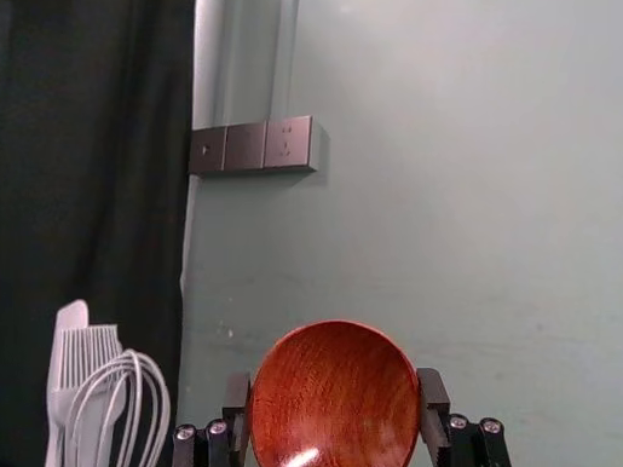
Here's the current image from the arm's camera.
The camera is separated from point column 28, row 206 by 734 millimetres.
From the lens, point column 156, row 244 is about 869 millimetres away.
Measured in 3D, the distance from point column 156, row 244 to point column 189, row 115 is 261 millimetres.
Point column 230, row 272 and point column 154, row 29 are 487 millimetres apart.
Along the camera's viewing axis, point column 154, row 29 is 886 millimetres out.
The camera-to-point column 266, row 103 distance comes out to 878 millimetres.
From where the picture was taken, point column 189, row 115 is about 918 millimetres away.
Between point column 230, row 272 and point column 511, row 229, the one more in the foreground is point column 511, row 229.
